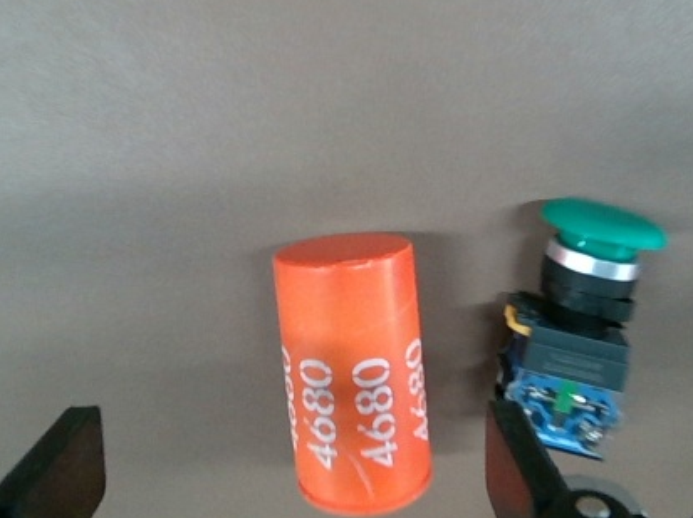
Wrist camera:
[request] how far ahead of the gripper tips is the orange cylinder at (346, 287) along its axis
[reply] Approximately 3.4 cm.
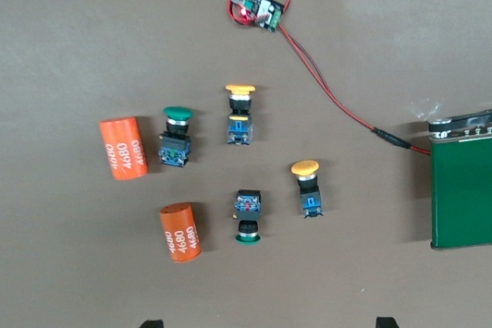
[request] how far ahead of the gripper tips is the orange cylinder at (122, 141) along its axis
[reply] Approximately 32.3 cm.
